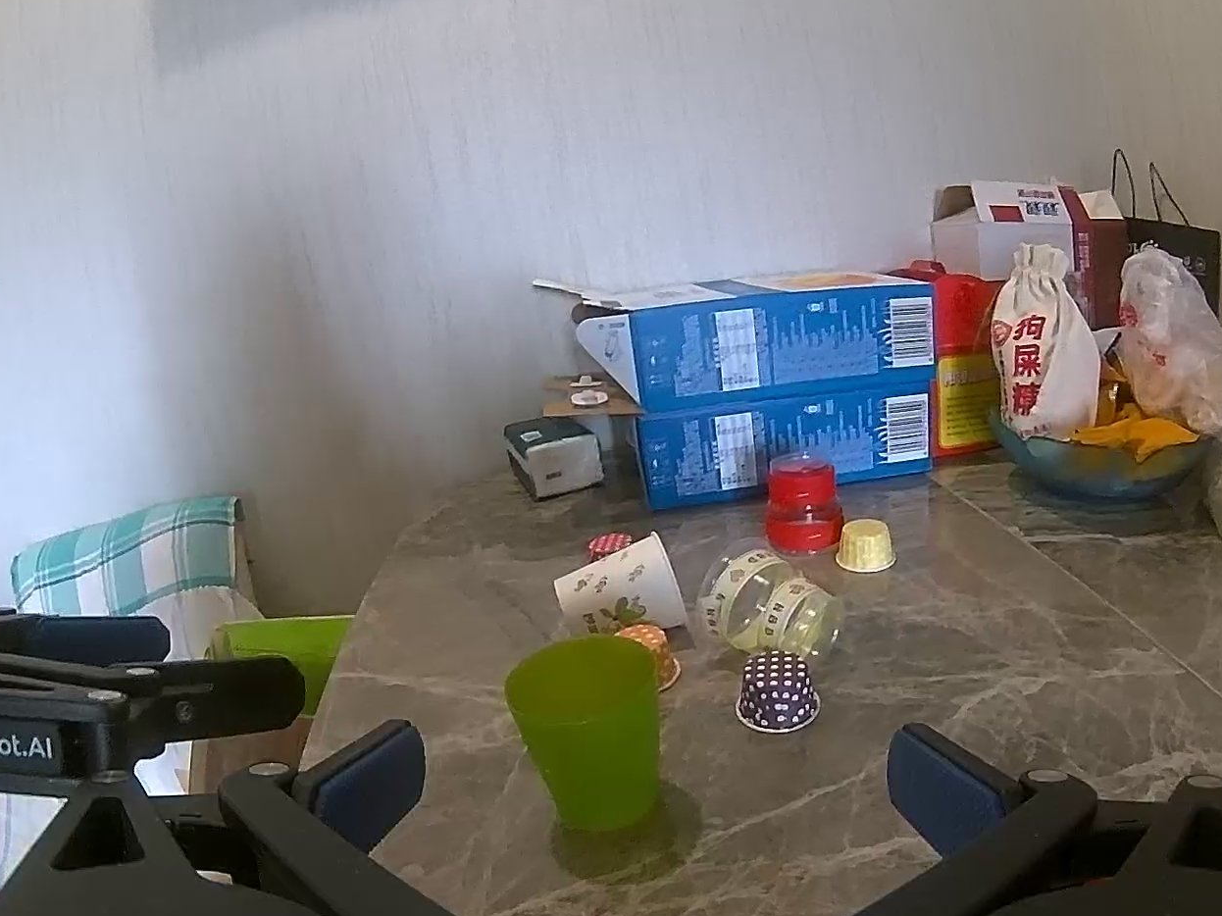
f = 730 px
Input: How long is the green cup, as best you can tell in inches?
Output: 3.9
